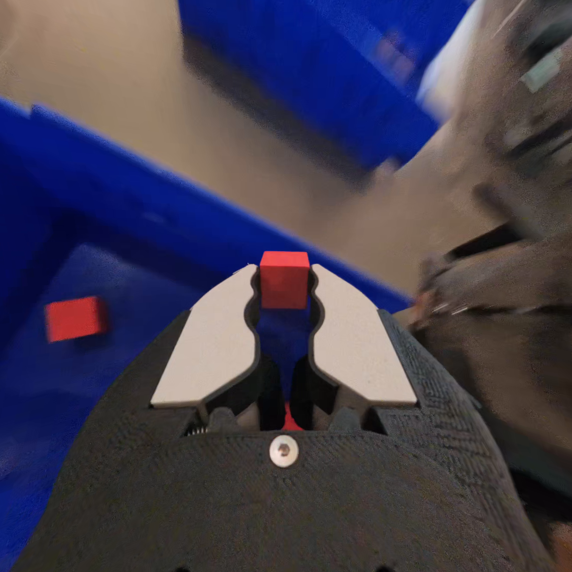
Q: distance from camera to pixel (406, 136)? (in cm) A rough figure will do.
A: Roughly 26 cm from the viewpoint.
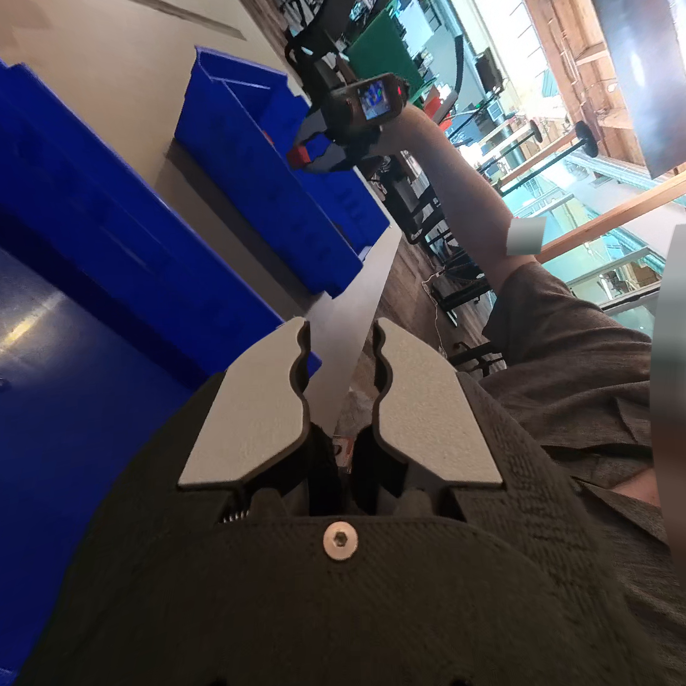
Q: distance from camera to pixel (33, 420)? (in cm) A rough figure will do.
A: Roughly 17 cm from the viewpoint.
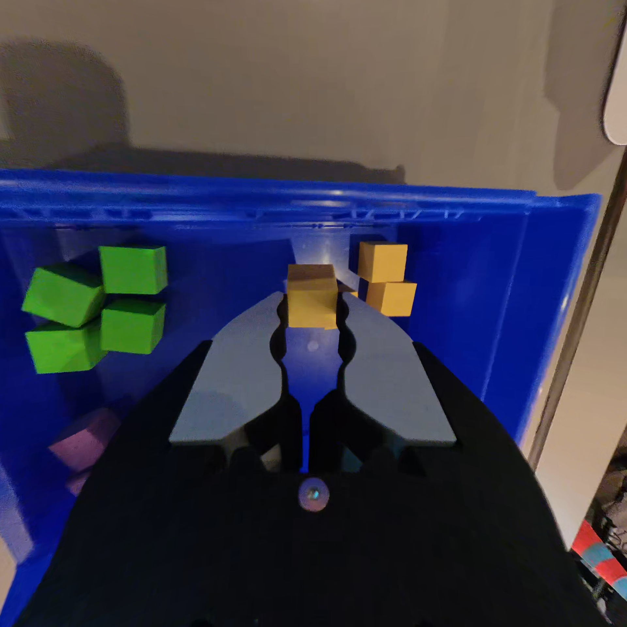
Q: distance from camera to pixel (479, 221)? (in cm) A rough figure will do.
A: Roughly 16 cm from the viewpoint.
